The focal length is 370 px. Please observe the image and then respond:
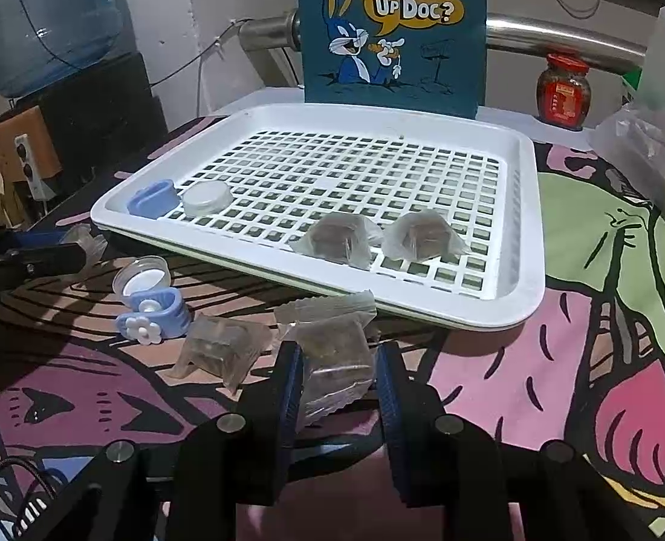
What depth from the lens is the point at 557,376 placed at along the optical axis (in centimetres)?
15.4

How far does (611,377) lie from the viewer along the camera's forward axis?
0.14m

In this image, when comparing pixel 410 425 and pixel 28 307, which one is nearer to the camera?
pixel 410 425

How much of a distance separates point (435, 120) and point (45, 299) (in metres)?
0.38

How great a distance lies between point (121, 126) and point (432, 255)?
0.54m

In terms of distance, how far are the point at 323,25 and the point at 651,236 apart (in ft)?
1.57

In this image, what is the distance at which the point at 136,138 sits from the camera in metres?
0.53

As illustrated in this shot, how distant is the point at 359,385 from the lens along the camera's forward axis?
0.429 ft

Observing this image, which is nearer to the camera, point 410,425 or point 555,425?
point 410,425

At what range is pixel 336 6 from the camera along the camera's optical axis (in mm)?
424

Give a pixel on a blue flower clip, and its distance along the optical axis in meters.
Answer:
(153,323), 0.184 meters

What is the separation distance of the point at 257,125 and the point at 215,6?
31.1cm

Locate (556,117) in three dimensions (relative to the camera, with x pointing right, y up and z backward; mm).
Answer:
(314, 211, -420)

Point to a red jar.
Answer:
[567,90]

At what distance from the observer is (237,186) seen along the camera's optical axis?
0.30m

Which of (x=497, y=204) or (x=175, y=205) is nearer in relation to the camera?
(x=497, y=204)

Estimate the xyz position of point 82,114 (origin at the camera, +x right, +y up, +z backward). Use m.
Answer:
(-0.364, 0.222, -0.414)

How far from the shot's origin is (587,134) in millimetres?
418

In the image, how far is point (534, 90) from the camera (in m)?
1.24
